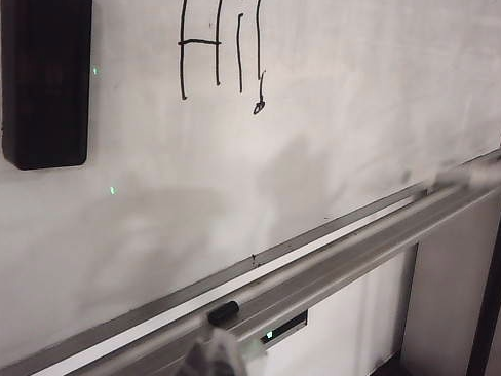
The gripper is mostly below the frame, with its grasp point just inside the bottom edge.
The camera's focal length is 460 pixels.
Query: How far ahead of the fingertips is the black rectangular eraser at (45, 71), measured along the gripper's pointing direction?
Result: around 9.2 inches
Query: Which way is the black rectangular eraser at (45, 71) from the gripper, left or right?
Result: left
